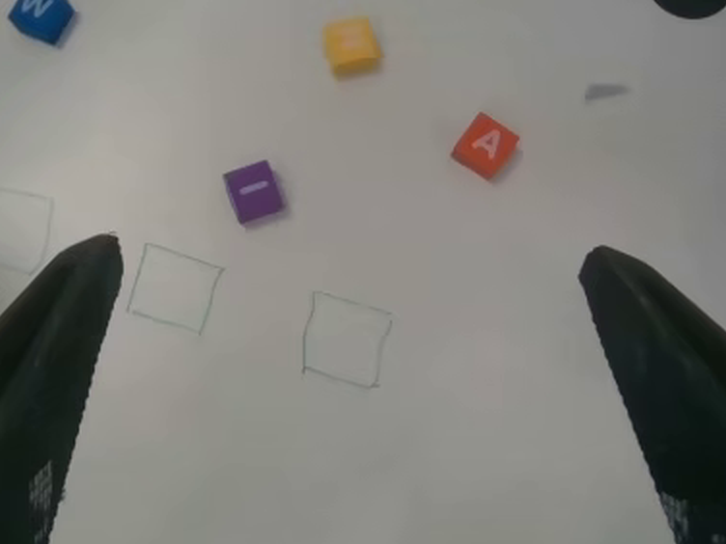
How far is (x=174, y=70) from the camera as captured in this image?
16.17 inches

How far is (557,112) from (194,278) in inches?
10.15

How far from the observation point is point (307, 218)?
0.397 meters

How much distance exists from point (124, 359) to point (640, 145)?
354 mm

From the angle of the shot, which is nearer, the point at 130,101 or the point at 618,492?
the point at 618,492

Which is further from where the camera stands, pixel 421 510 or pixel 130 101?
pixel 130 101

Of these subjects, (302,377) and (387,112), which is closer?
(302,377)

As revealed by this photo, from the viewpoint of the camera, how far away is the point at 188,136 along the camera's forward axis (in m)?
0.402

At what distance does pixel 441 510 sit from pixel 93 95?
1.124ft

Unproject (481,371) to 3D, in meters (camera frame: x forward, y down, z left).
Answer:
(0.386, 0.060, -0.071)

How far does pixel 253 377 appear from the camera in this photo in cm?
37.4

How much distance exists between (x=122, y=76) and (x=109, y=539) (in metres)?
0.294

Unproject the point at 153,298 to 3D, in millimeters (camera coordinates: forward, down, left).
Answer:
(379, 16, 131)

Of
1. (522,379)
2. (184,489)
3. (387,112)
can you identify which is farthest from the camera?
(387,112)

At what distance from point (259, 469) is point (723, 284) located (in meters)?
0.307

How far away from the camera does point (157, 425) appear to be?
364 mm

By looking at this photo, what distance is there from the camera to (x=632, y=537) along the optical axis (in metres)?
0.374

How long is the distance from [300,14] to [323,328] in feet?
0.702

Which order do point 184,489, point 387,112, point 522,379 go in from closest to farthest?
point 184,489, point 522,379, point 387,112

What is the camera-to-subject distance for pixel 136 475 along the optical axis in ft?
1.171

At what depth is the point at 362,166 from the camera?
0.407 metres

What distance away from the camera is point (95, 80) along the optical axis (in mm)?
405

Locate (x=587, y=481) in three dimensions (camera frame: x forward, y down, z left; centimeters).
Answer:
(37.8, 12.3, -13.1)
